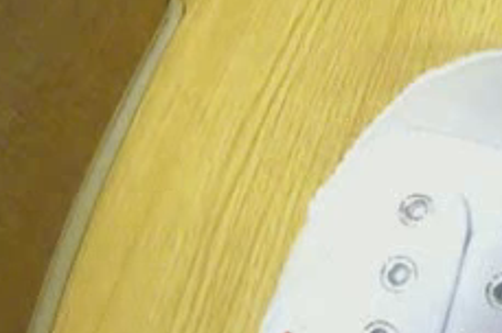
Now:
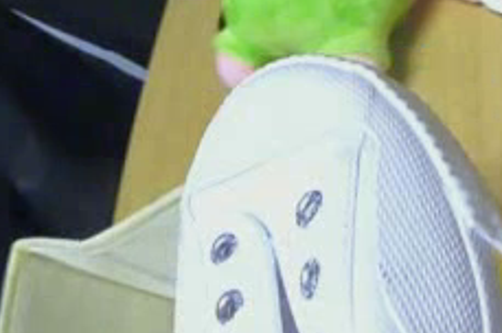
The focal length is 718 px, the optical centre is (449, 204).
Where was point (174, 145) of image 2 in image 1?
out of view
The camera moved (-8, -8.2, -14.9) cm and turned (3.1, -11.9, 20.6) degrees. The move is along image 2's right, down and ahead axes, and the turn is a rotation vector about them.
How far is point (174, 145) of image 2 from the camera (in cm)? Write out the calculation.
Same point in image 1: out of view, so can't triangulate
Estimated depth ≈ 69.0 cm
